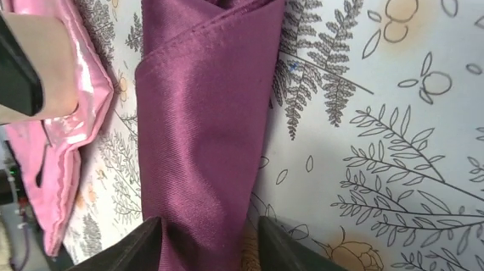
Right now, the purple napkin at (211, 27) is 8.0 centimetres from the gripper tips.
